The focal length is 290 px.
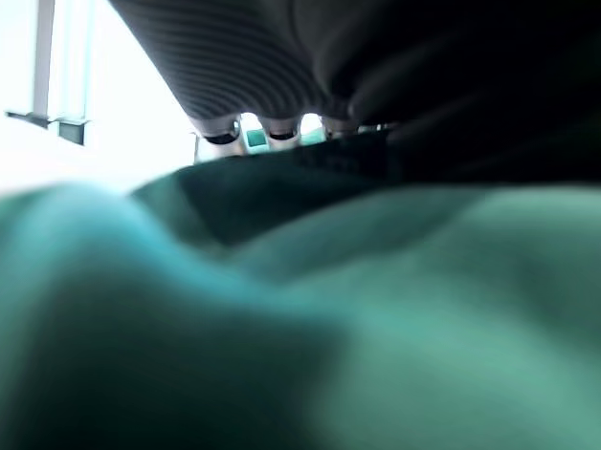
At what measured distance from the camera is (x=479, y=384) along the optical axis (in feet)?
0.150

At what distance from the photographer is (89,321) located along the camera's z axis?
4.8 centimetres

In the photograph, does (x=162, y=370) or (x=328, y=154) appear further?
(x=328, y=154)

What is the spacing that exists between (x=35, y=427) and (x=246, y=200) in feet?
0.183

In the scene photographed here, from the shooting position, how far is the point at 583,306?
4.6 centimetres

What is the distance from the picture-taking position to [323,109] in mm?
80

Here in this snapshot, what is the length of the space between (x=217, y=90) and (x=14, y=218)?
5.2cm

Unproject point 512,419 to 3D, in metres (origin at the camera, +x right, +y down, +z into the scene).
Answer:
(0.033, 0.030, 0.042)

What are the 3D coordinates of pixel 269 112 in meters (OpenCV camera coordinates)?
(-0.009, -0.032, 0.083)

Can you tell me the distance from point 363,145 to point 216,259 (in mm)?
43

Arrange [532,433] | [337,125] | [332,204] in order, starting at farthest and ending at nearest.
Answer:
[337,125] → [332,204] → [532,433]

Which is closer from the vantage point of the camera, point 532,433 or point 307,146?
point 532,433

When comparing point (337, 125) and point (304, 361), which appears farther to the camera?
point (337, 125)

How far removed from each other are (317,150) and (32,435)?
77 millimetres

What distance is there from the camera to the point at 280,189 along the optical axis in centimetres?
6.9

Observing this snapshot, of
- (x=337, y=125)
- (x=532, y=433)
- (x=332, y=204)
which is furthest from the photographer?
(x=337, y=125)

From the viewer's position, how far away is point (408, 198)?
0.196 ft

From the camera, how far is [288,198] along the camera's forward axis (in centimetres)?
6.7

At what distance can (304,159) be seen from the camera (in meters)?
0.071

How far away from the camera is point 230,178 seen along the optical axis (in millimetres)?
72

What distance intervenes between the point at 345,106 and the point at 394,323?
5.5cm

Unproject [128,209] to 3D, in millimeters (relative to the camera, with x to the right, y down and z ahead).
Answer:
(-36, -3, 63)

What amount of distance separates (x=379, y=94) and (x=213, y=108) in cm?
4.7
